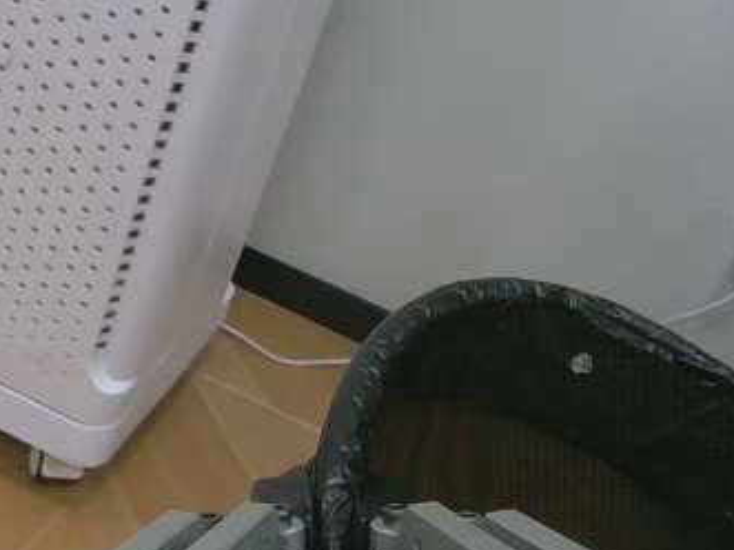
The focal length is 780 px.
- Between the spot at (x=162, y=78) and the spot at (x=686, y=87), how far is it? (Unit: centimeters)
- Straight line: 55.6 cm.
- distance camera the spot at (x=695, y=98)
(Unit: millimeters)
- Roughly 790 mm from the viewpoint.
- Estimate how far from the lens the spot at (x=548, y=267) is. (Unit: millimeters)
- I'd say 874 mm.
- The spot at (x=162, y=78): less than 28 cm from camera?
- No
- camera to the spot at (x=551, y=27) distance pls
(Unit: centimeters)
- Roughly 78.4 cm.
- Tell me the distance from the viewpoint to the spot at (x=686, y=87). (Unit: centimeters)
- 78.7 cm.
